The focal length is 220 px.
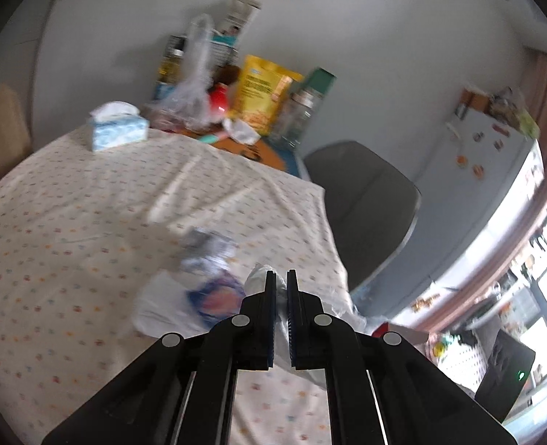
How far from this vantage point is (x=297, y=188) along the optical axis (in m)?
0.575

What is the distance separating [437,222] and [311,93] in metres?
0.852

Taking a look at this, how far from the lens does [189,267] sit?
0.245 m

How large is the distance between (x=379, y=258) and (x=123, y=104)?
82.9 centimetres

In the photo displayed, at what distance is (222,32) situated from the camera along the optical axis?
63.7 centimetres

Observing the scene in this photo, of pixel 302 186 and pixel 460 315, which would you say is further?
pixel 460 315

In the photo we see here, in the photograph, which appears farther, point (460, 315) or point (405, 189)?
point (460, 315)

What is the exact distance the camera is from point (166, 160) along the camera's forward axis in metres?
0.433

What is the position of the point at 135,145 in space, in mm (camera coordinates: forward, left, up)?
(424, 318, 175)

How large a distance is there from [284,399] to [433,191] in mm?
1177

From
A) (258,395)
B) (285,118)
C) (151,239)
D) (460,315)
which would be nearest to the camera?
(258,395)

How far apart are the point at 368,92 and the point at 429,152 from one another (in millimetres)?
502

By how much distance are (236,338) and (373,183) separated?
0.802 m

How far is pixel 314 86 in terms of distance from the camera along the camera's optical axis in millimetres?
792

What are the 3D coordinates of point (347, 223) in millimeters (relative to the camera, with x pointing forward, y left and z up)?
(787, -270, -4)

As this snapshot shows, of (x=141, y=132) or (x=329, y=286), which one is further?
(x=141, y=132)

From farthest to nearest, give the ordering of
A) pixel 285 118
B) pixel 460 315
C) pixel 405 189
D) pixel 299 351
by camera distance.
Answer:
pixel 460 315
pixel 285 118
pixel 405 189
pixel 299 351

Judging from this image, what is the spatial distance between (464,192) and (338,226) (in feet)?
2.198

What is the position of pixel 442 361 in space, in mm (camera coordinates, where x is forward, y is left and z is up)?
(1076, -1259, -1055)

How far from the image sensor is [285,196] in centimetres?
52.0

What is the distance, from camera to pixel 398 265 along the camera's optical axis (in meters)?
1.089

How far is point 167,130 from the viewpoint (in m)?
0.526

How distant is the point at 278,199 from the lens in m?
0.493
